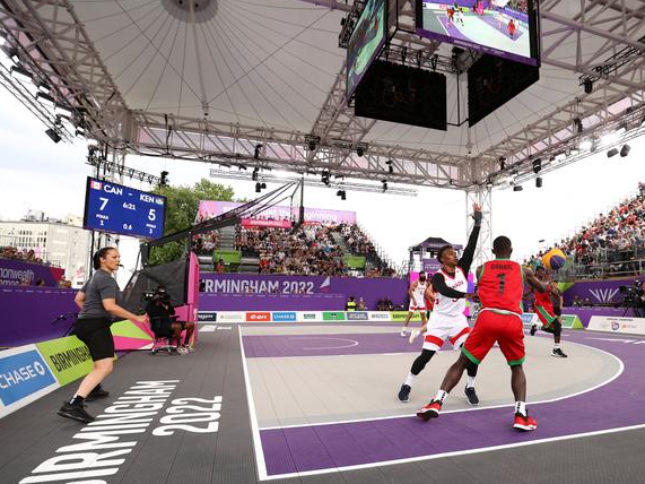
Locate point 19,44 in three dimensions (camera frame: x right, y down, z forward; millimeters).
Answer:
(-8970, -5829, 11902)

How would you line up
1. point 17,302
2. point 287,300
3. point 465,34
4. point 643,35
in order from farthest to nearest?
point 287,300
point 643,35
point 17,302
point 465,34

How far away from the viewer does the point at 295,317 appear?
2027 centimetres

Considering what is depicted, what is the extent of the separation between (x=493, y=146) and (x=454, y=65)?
830cm

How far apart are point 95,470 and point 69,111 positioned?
641 inches

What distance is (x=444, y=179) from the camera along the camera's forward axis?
2290 centimetres

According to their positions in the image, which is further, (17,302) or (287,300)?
(287,300)

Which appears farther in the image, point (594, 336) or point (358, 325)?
point (358, 325)

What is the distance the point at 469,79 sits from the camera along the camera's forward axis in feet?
39.5

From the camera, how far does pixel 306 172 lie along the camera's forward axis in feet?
69.3

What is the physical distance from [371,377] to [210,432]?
334 centimetres

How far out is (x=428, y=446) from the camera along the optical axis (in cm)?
338

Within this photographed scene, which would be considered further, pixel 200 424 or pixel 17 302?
pixel 17 302

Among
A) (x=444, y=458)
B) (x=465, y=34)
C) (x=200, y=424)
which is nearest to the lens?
(x=444, y=458)

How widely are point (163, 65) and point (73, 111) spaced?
13.2ft

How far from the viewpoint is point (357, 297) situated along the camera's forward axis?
77.1 feet

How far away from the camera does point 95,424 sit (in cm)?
394

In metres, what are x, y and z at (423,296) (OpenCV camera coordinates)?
(3.23, 1.77, 12.59)

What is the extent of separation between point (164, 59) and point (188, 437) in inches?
550

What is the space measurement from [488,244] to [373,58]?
17.3 metres

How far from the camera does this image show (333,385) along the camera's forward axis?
588 cm

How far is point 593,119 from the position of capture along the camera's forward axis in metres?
17.2

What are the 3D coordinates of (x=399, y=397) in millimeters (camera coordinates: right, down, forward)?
(968, 1959, 4910)
